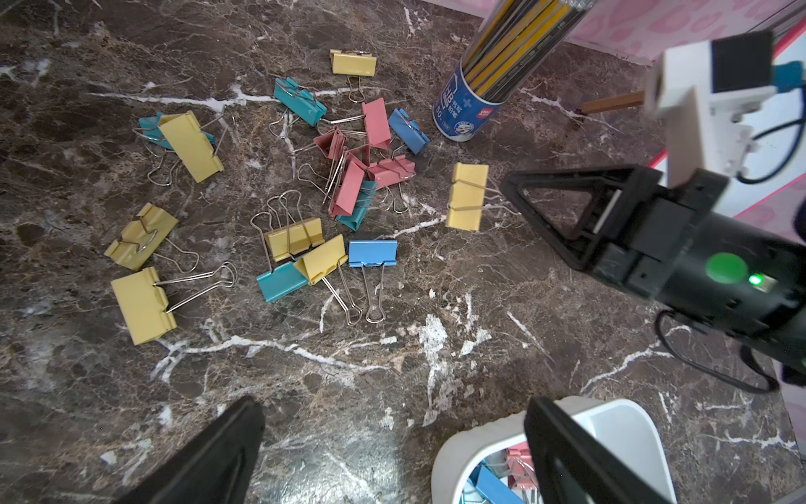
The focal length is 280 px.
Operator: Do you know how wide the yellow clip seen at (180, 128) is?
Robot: Roughly 26 millimeters
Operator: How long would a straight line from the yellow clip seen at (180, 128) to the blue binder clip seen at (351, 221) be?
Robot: Roughly 158 millimeters
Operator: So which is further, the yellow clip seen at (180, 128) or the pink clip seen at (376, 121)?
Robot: The pink clip
